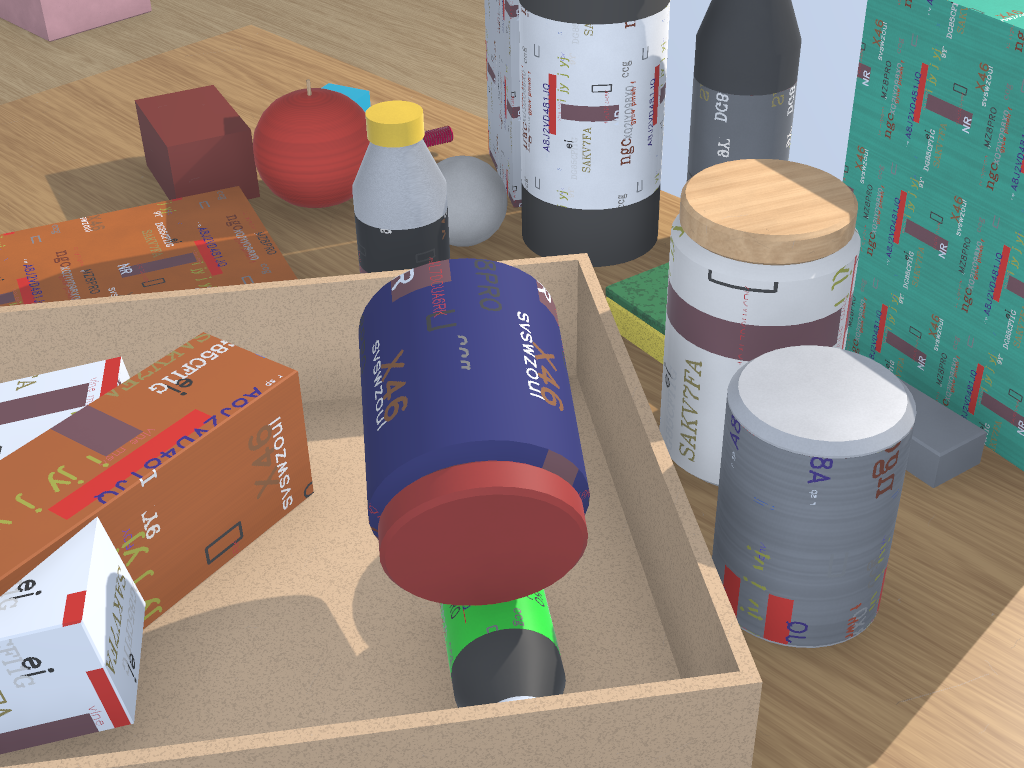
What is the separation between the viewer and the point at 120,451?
56.8cm

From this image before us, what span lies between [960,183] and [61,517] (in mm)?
433

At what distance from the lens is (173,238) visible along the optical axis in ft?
2.758

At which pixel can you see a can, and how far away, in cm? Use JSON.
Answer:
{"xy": [810, 492], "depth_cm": 52.0}

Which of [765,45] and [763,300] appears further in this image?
[765,45]

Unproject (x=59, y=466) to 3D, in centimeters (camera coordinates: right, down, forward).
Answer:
(-18.8, 3.4, 56.0)

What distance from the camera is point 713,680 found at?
1.508 ft

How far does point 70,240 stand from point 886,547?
538 mm

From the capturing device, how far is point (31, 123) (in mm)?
1032

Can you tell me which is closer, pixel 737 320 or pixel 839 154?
pixel 737 320

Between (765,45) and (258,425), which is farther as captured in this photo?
(765,45)

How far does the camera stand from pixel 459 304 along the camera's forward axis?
52.5 cm

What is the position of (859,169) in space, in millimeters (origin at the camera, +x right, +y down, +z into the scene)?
(180, -111, 701)

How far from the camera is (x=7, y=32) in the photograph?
3.488 meters

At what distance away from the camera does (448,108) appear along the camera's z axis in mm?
1042

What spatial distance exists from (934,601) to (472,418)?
24.2 cm

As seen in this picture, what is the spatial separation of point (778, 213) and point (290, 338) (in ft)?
0.848

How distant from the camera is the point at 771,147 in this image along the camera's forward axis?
788 mm
